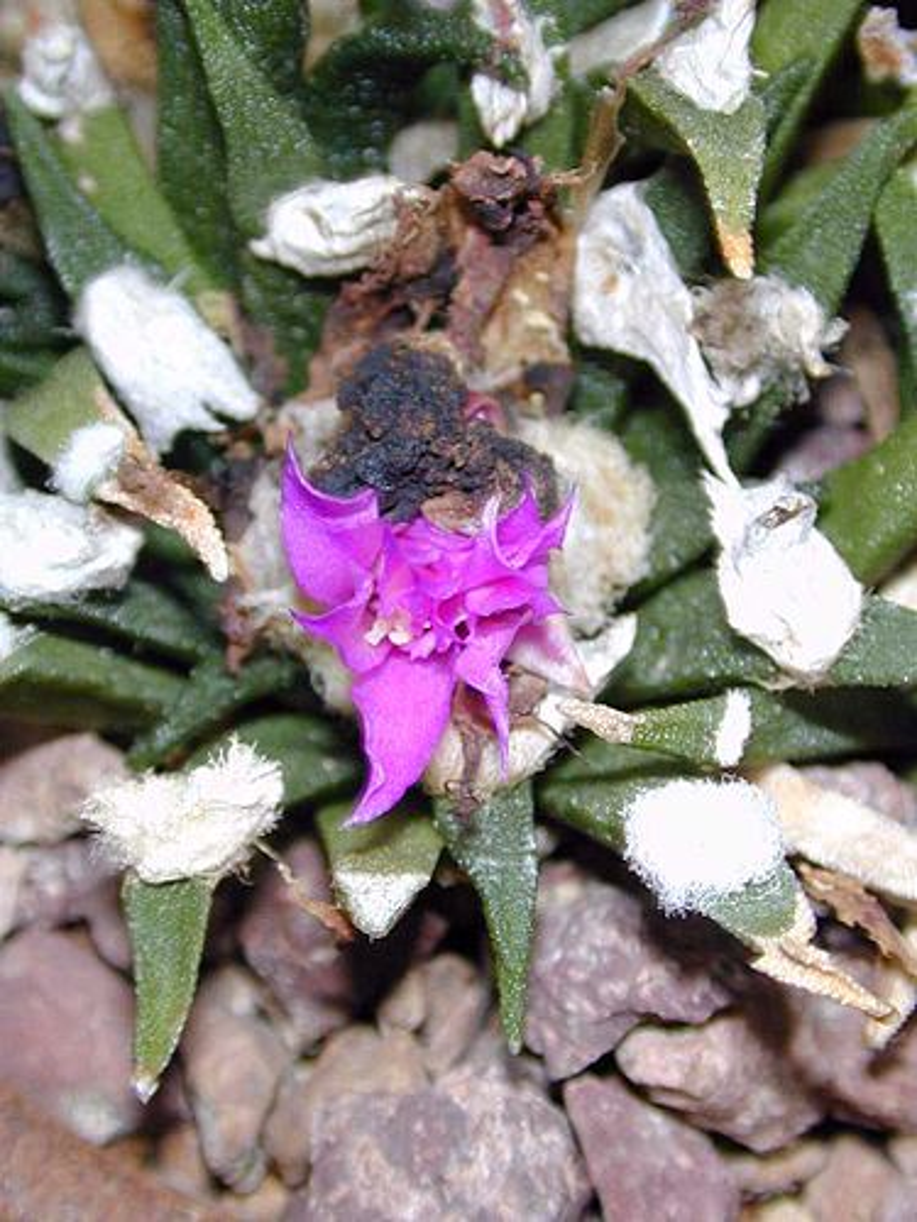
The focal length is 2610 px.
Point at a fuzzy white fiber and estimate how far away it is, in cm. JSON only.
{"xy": [644, 309], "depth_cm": 23.0}
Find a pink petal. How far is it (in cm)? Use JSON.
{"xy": [399, 727], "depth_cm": 21.0}
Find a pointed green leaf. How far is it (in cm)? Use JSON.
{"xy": [502, 888], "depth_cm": 21.9}
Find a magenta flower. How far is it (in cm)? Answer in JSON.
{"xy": [424, 617], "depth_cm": 20.8}
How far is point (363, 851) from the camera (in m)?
0.22
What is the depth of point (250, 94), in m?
0.23
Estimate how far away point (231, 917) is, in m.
0.25
